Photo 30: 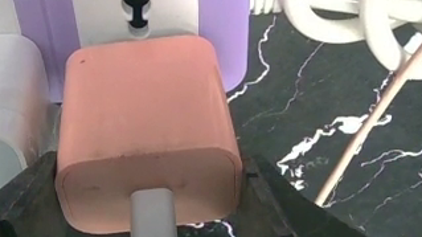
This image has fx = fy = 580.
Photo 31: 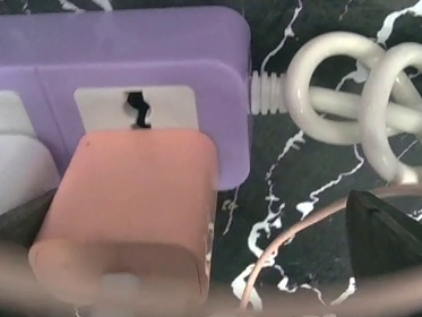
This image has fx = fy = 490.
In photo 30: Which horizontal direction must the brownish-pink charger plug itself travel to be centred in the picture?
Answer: Right.
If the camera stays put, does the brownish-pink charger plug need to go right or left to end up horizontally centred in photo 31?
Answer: Right.
